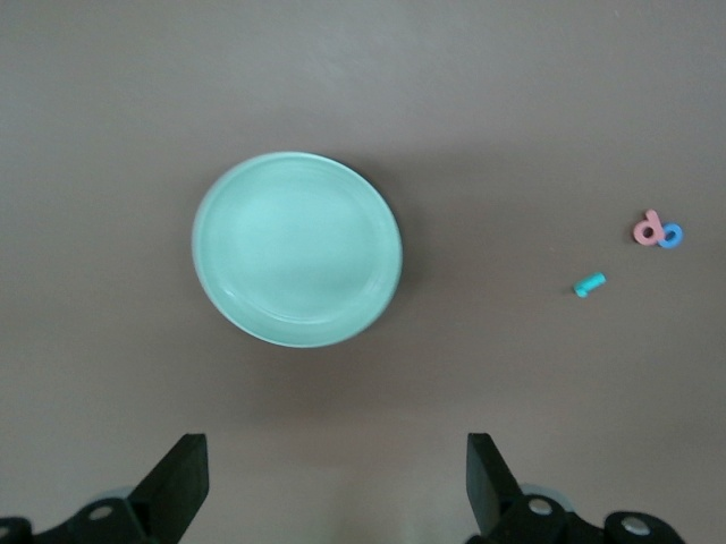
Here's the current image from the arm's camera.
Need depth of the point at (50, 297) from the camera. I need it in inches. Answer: About 18.2 inches
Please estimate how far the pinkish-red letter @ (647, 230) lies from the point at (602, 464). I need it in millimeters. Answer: About 298 millimeters
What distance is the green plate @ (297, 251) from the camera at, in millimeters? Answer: About 441 millimeters
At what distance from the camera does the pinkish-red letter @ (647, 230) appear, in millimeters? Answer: About 438 millimeters
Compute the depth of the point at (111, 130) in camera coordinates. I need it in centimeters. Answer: About 40.6 centimeters
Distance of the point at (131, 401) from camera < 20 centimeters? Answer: No
